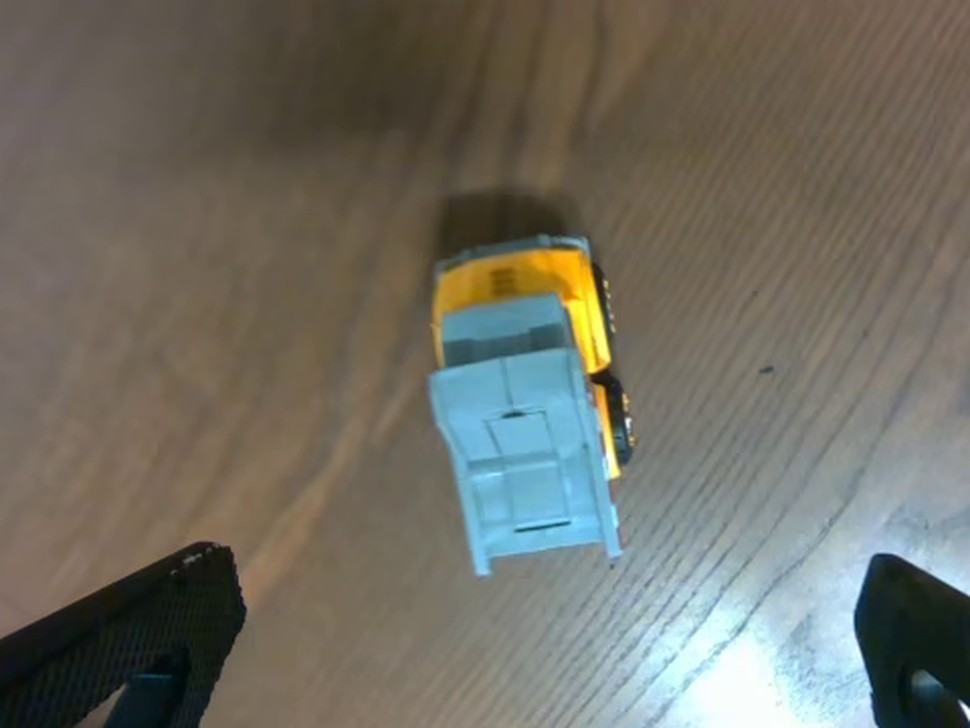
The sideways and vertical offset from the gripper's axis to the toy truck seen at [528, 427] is 0.004 m left and 0.025 m down.
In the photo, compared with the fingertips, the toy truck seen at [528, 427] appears higher.
